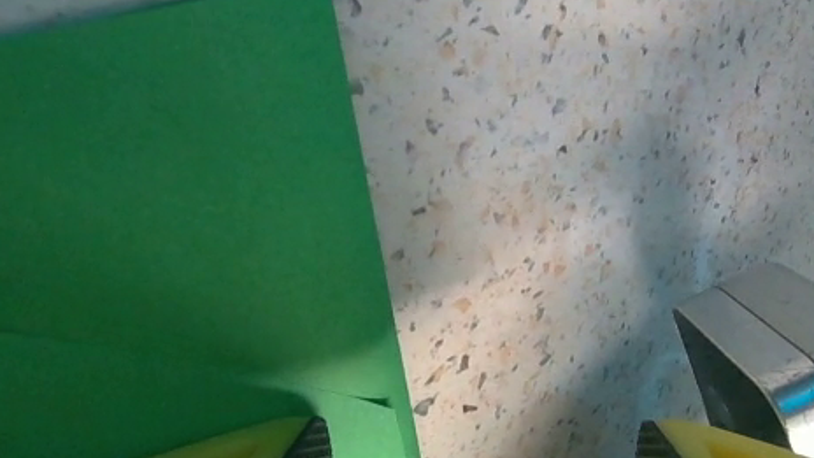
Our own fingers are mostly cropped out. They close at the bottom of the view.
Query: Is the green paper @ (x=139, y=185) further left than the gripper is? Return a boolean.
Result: True
